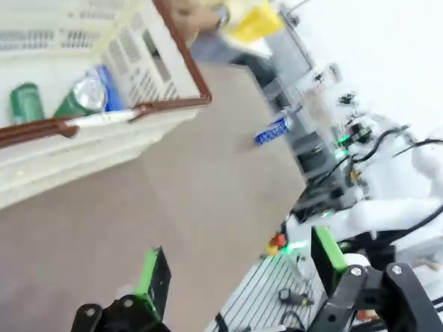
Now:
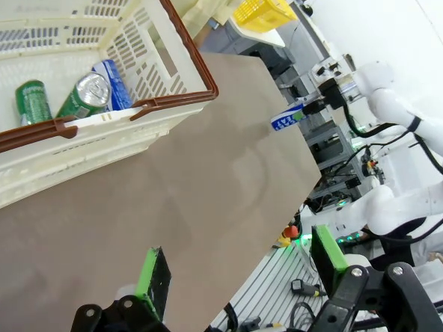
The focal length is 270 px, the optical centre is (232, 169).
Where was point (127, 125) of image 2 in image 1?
[125, 128]
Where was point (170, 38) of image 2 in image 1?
[164, 44]
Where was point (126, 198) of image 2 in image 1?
[118, 204]
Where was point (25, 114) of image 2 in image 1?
[20, 116]
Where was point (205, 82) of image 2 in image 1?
[198, 89]
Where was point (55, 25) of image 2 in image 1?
[51, 27]
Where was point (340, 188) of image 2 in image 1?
[323, 198]
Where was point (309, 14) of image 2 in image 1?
[295, 24]
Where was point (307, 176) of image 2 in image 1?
[294, 184]
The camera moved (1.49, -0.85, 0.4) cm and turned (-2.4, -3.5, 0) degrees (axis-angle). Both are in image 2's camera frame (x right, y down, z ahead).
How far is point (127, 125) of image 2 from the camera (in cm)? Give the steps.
Same point in image 1: (125, 128)
Lens distortion: too large to triangulate
Depth by eye ≈ 28.4 cm
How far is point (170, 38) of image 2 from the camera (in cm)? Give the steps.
Same point in image 1: (164, 44)
Lens distortion: too large to triangulate
Depth by eye ≈ 39.3 cm
